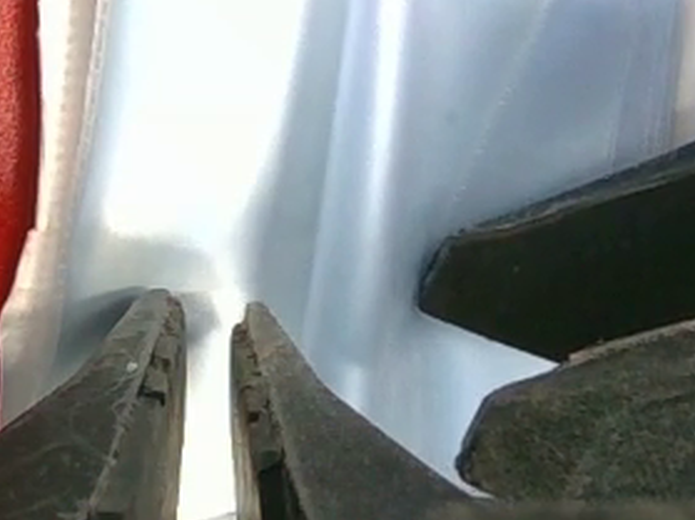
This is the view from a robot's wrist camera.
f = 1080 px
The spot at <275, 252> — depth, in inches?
5.9 in
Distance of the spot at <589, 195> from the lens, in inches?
6.6 in
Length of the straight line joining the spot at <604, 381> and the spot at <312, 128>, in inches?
2.0 in
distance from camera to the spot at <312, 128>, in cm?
14.7 cm
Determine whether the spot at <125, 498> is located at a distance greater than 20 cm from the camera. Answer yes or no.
no
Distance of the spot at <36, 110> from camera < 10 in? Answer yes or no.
yes
